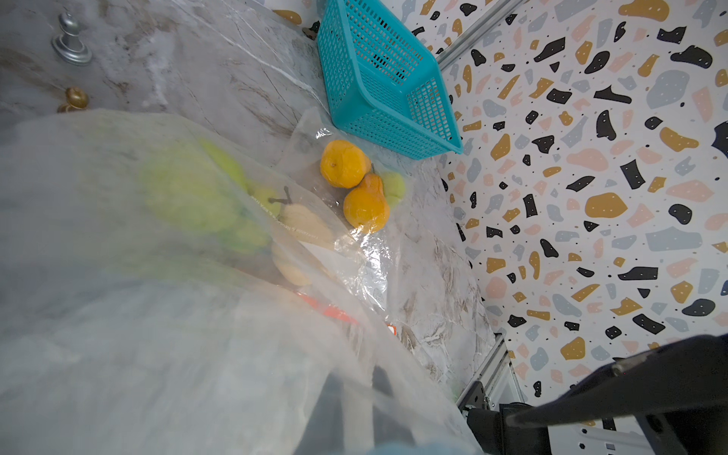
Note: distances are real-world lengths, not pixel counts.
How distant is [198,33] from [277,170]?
0.19 m

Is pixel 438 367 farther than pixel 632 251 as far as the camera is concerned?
No

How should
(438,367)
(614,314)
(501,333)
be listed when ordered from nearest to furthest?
1. (438,367)
2. (614,314)
3. (501,333)

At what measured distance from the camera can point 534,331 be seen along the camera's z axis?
26.63 inches

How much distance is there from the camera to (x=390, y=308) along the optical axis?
43.5 cm

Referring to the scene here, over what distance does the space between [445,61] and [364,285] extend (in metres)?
0.67

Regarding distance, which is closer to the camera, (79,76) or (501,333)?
(79,76)

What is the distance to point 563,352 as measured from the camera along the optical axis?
2.099 ft

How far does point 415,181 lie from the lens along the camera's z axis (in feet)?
2.04

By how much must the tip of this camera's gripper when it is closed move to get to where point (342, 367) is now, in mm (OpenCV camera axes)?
(-21, 92, 202)

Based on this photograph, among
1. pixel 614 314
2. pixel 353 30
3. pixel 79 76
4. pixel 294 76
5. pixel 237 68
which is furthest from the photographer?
pixel 614 314

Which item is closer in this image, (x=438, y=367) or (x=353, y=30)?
(x=438, y=367)

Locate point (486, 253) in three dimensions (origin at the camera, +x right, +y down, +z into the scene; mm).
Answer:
(361, 47, 730)

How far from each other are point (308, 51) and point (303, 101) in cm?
11.6

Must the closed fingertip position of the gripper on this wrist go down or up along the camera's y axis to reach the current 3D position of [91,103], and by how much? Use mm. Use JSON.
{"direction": "up", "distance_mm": 165}

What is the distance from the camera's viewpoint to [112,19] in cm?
26.6

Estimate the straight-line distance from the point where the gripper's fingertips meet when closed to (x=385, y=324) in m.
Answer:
0.31

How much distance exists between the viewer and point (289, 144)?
1.252 feet

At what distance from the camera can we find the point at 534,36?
0.60m

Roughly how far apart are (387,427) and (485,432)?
48.9 centimetres

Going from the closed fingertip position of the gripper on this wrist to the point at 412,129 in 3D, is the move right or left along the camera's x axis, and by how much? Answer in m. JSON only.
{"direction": "right", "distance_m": 0.098}

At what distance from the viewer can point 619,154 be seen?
21.13 inches

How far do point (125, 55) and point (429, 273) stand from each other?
1.786 feet

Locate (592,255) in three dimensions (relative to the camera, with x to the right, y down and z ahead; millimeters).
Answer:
(531, 41, 583)

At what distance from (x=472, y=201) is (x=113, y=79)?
749mm

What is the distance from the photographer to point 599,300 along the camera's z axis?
584mm

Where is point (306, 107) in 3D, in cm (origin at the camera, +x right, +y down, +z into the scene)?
(-9.0, -20.3, 42.8)
